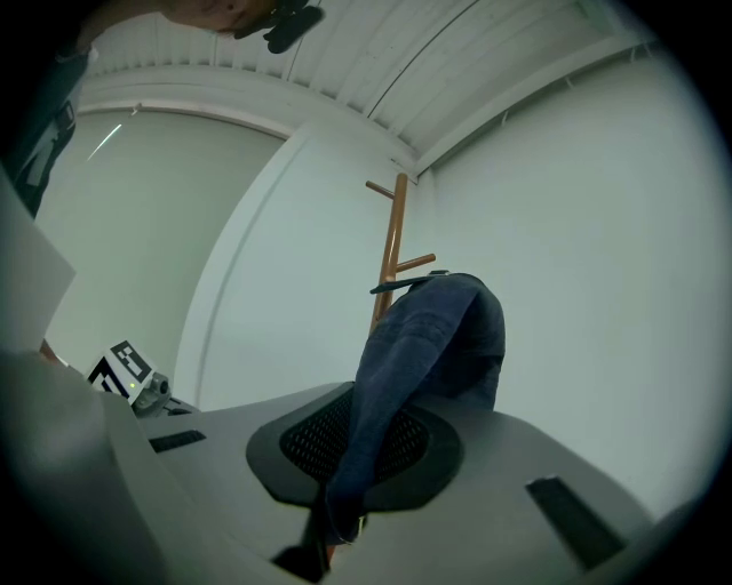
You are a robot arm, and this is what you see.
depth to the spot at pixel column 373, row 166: 99.2 cm.
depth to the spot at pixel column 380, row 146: 108.3 cm.
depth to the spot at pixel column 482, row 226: 69.9 cm.
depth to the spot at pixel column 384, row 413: 7.9 cm.
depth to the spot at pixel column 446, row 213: 90.9 cm.
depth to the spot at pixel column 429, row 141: 110.1 cm.
